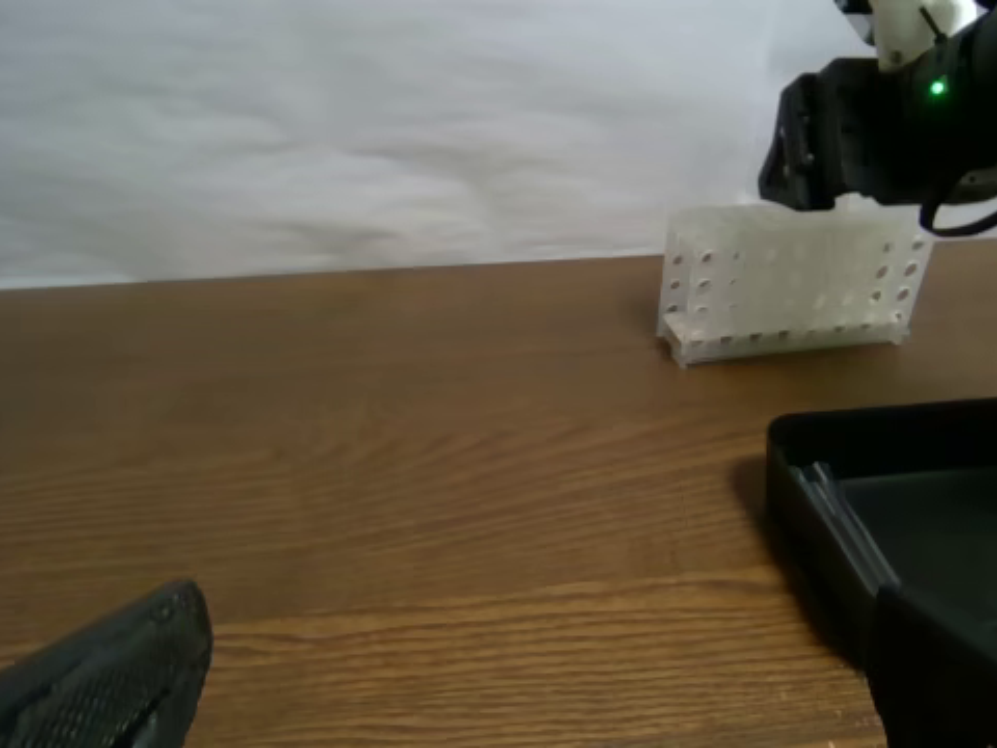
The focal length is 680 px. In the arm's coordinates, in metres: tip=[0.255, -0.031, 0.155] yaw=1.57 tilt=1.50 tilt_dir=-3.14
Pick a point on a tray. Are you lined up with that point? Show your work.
Tray: pixel (794, 449)
Where the gripper would land if lowered vertically: below the image
Gap right in the image ≈ 0.124 m
Gap up in the image ≈ 0.231 m
Image right, in the arm's axes = (cos(yaw), sin(yaw)) = (cos(1.57), sin(1.57)) = (0.001, 1.000)
Image up, in the arm's axes = (-sin(yaw), cos(yaw)) = (-1.000, 0.001)
Move = gap right × image right + gap up × image up = 0.124 × (0.001, 1.000) + 0.231 × (-1.000, 0.001) = (-0.231, 0.124) m
New position = tip + move = (0.255, -0.031) + (-0.231, 0.124) = (0.024, 0.093) m
Length of the move = √((-0.231)² + 0.124²) = 0.262 m
Lined up (within 0.02 m)? 0.262 ≥ 0.02, so no
